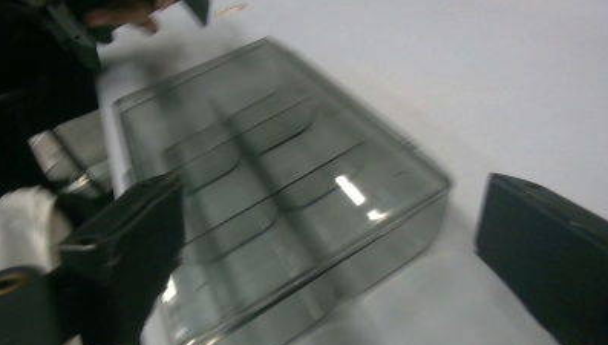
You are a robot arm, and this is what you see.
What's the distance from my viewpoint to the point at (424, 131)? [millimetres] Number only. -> 224
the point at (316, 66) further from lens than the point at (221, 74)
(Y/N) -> Y.
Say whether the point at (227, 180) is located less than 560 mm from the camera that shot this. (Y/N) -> Y.
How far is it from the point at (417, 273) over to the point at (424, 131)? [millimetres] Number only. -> 101
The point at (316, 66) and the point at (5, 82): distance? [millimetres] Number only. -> 328
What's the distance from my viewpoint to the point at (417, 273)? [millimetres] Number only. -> 164
